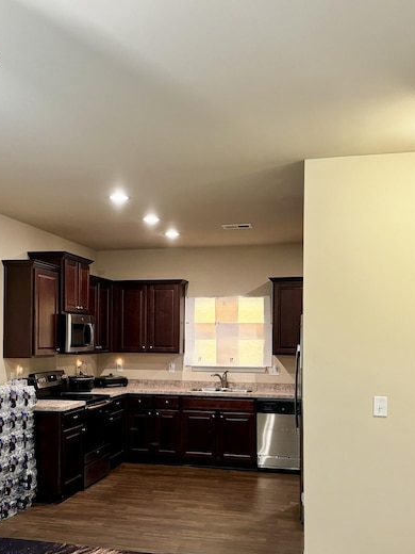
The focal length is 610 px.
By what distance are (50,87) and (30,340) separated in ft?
11.1

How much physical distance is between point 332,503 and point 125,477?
3.31 m

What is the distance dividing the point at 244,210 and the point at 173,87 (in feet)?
9.43

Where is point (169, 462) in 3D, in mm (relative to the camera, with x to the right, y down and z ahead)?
(-467, 2305, 7438)

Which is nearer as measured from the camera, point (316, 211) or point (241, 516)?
point (316, 211)

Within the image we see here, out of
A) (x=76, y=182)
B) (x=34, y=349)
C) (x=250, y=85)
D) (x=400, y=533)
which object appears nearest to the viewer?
(x=250, y=85)

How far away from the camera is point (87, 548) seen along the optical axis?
435cm

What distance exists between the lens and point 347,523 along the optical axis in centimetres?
393

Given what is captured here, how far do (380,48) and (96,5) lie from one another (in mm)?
1161

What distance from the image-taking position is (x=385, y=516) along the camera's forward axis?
389 centimetres

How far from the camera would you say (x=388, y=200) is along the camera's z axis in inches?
160

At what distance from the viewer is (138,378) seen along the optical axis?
827cm

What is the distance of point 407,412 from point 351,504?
27.1 inches

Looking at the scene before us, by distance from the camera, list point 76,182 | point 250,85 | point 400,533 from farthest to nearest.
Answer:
point 76,182, point 400,533, point 250,85

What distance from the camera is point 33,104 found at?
124 inches

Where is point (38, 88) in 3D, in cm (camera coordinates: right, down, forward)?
(-81, -89, 294)

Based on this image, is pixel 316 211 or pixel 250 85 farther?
pixel 316 211

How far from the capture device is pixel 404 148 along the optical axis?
401cm

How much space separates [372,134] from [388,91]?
2.19 ft

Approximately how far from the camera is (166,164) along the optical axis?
4263 mm

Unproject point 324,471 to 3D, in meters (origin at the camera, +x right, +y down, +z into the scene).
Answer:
(0.76, 1.27, 3.99)

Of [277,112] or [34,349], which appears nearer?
[277,112]

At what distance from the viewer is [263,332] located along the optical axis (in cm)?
803
